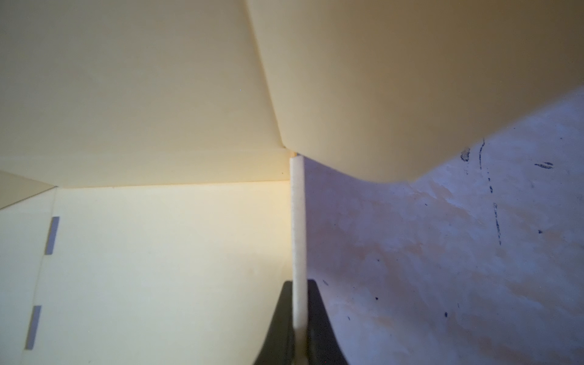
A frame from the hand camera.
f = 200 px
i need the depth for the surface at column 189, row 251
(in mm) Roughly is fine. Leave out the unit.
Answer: 124
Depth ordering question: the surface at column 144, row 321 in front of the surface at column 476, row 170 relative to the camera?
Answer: Yes
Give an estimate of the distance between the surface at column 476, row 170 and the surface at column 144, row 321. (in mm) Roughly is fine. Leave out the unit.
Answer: 332
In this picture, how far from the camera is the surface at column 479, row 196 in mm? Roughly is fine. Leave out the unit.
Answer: 224
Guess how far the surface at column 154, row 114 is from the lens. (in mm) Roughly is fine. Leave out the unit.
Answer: 61
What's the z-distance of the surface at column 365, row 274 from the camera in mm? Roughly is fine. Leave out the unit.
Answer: 205
